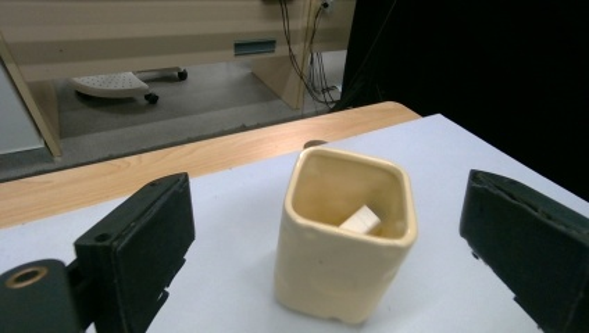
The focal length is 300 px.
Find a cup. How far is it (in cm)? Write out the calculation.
Position in the image: (343, 267)
Endpoints: (280, 218), (405, 255)
Apparent size = √((405 − 280)² + (255 − 218)²) = 130 px
True size ≈ 7.7 cm
Depth = focal length × true size ÷ apparent size = 300 × 7.7 ÷ 130 = 17.8 cm
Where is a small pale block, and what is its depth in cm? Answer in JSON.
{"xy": [360, 221], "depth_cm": 24.1}
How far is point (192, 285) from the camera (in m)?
0.251
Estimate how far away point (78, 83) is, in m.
1.522
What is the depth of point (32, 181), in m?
0.342
